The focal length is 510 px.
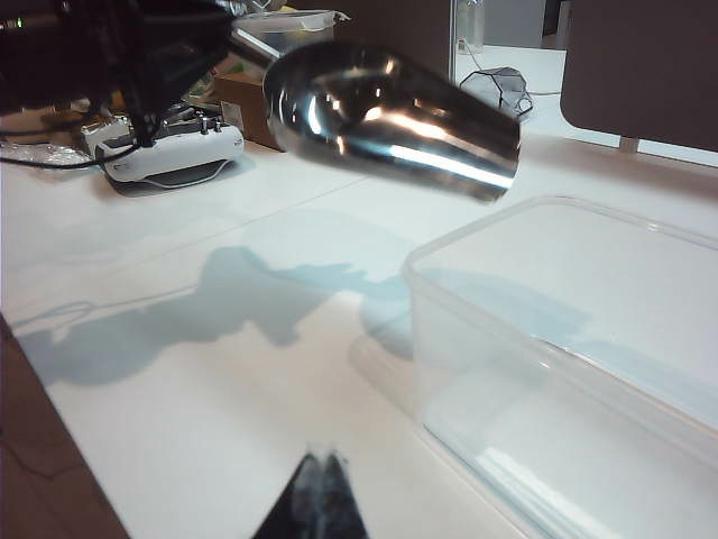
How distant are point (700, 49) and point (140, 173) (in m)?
0.655

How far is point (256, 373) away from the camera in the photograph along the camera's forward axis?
34.2cm

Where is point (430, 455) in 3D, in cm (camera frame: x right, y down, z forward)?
(3.5, 10.2, 27.8)

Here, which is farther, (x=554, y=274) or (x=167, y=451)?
(x=554, y=274)

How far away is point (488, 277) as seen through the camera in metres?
0.305

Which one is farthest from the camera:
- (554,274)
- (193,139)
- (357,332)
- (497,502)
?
(193,139)

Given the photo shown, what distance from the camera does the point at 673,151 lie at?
2.202ft

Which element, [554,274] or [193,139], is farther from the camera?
[193,139]

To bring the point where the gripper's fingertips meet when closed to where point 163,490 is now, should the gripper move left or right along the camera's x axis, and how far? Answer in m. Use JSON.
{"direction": "left", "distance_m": 0.097}

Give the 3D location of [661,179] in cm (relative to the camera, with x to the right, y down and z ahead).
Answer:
(34.4, -10.3, 59.6)

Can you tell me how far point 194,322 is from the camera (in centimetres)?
39.6

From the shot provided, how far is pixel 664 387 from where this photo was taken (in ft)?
1.022

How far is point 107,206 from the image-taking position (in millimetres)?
612

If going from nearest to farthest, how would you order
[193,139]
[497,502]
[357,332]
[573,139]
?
[497,502], [357,332], [193,139], [573,139]

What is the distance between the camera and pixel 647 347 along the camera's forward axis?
324 mm

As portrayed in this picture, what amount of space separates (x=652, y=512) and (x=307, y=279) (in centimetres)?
29.4

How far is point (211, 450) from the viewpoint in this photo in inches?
11.36

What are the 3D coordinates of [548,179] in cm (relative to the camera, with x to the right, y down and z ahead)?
(22.0, -10.7, 61.7)

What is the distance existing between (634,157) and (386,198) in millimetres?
338

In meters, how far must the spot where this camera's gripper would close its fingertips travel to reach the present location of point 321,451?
0.199

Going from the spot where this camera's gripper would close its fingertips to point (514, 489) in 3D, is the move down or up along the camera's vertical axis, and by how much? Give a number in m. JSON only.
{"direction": "down", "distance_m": 0.074}

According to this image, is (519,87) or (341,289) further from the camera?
(519,87)

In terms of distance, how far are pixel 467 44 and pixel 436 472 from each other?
4.301 feet

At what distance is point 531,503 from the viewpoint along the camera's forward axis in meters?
0.250

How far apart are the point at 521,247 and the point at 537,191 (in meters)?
0.299

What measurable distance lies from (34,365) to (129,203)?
0.971ft

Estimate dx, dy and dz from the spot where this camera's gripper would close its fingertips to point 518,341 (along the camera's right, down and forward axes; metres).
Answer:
(0.068, -0.008, 0.103)
